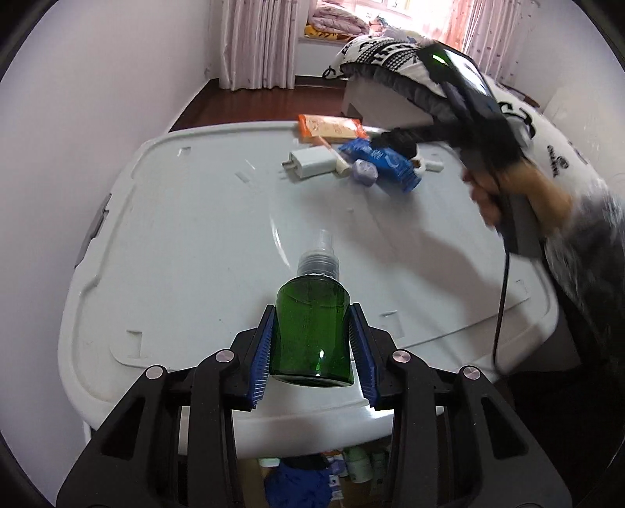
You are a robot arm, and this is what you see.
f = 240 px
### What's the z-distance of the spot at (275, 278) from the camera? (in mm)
206 mm.

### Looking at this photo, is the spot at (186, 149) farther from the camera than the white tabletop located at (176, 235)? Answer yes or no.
Yes.

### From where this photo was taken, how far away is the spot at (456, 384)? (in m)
0.062 m.

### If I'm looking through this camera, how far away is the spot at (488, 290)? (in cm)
22.6 cm.

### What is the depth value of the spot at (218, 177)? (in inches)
10.9 in.

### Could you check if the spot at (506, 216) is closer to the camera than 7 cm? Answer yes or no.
No.

